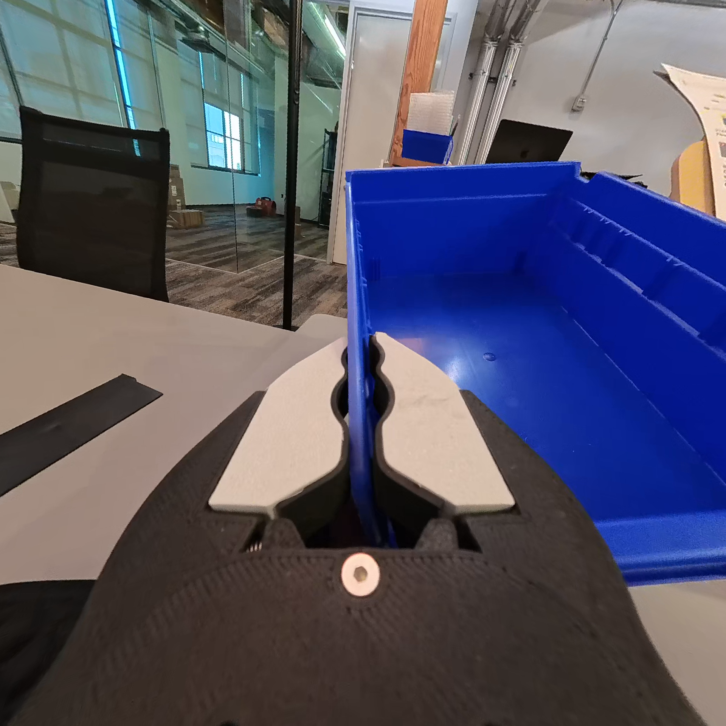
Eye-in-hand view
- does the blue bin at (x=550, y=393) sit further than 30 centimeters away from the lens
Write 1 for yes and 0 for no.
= 0
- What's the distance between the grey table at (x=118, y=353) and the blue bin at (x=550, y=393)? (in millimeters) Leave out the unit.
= 544
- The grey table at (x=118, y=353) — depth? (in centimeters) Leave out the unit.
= 44.7
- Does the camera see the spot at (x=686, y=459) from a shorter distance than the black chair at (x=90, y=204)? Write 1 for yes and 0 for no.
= 1
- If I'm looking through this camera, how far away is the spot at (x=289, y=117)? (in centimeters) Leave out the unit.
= 133.7
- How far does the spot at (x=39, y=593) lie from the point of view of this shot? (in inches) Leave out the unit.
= 5.5
